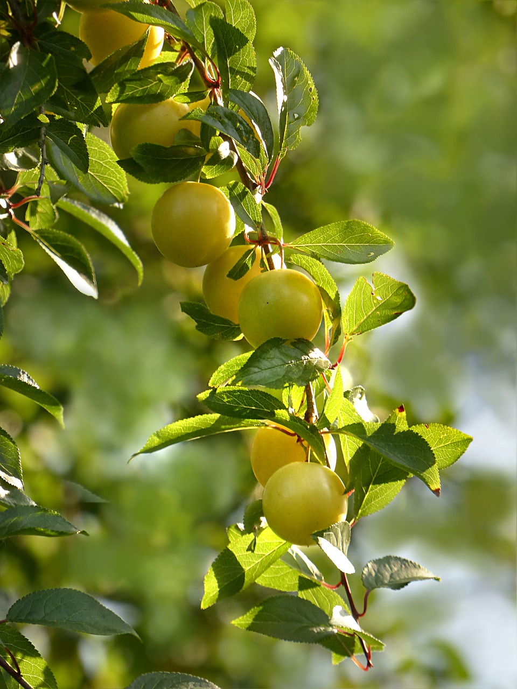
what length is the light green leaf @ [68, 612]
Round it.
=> Approx. 0.04 m
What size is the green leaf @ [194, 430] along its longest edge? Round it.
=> Approx. 0.05 m
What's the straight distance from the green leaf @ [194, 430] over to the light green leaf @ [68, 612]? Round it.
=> Approx. 0.08 m
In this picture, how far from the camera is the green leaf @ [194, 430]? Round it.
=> Approx. 0.35 m
